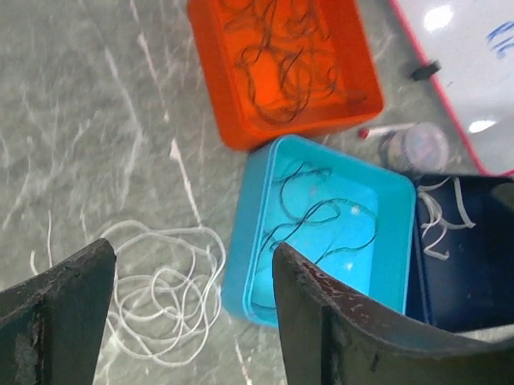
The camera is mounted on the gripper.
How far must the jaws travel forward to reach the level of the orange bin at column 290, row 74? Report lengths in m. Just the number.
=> 0.341
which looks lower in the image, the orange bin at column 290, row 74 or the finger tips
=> the finger tips
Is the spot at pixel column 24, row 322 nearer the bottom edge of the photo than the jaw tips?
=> yes
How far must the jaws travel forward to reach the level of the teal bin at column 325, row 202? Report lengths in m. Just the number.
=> 0.221
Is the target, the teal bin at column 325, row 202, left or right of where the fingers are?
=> right
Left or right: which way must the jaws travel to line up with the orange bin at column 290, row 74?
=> right
